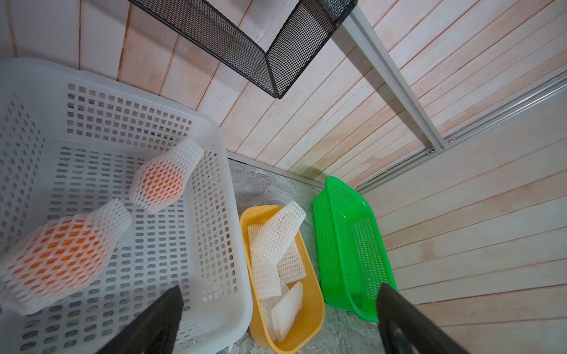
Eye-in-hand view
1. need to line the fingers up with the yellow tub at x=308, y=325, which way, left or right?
right
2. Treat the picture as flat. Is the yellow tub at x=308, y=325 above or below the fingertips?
below
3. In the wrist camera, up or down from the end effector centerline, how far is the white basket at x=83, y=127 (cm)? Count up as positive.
2.1
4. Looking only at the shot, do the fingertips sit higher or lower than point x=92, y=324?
higher
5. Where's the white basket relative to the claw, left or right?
left
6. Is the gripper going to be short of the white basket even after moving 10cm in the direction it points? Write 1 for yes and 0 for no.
1
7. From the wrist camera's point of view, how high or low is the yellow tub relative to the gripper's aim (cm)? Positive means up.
-31.8
